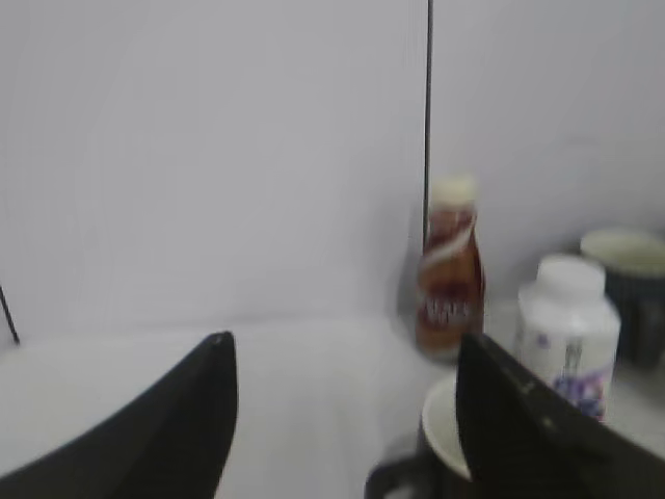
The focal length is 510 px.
<question>Kindly provide the distance between the brown drink bottle located at (449, 272) and the point at (348, 79). Reply in plain English.</question>
<answer>Around 7.0 inches.</answer>
<question>Kindly provide the distance between the black cup located at (442, 448) and the milk bottle located at (566, 333). Reply in plain English.</question>
<answer>Around 4.9 inches.</answer>
<question>Kindly provide the distance between the point at (308, 303) and the point at (247, 336). Reply in plain English.</question>
<answer>Around 2.6 inches.</answer>
<question>Kindly provide the distance between the point at (217, 207) and the point at (319, 264). Reply in plain English.</question>
<answer>Around 4.3 inches.</answer>
<question>Kindly provide the distance between the point at (54, 205) and the point at (411, 188). Reply in plain English.</question>
<answer>Around 12.3 inches.</answer>
<question>how far away is the black cup located at (442, 448) from the camera in this shot
Reply in plain English.</question>
<answer>9.9 inches from the camera.</answer>
<question>which is deeper the milk bottle located at (566, 333) or the point at (54, 205)
Reply in plain English.</question>
<answer>My answer is the point at (54, 205).</answer>
<question>Can you tell how far the brown drink bottle located at (449, 272) is from the camera? Reply in plain English.</question>
<answer>15.9 inches from the camera.</answer>
